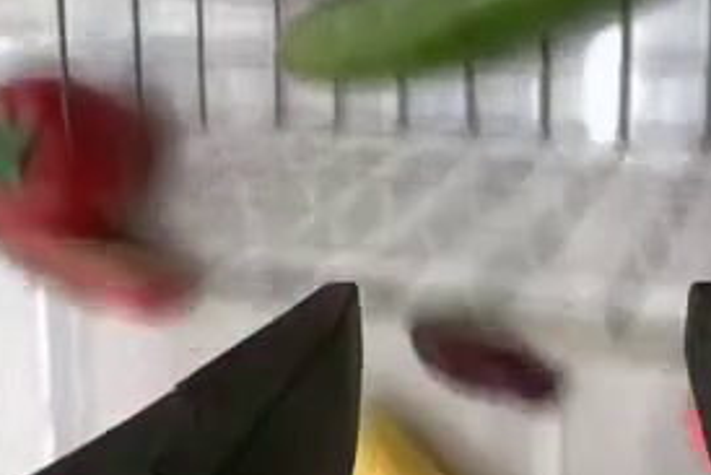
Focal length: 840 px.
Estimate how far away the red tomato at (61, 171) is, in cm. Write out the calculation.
Real size ≈ 6.6 cm
Opposite edges: (58, 235), (66, 82)
Size in the image = sqrt((66 - 58)^2 + (235 - 82)^2) = 153 px
Depth = focal length * real size / size in the image = 840 * 6.6 / 153 = 36.2 cm
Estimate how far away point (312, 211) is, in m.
0.350
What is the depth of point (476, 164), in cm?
31.6
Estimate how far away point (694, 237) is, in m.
0.284
